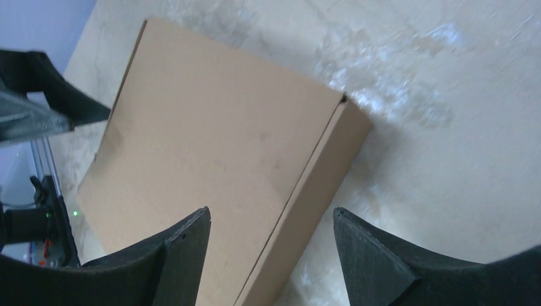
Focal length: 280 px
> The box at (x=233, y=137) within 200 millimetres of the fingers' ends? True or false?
true
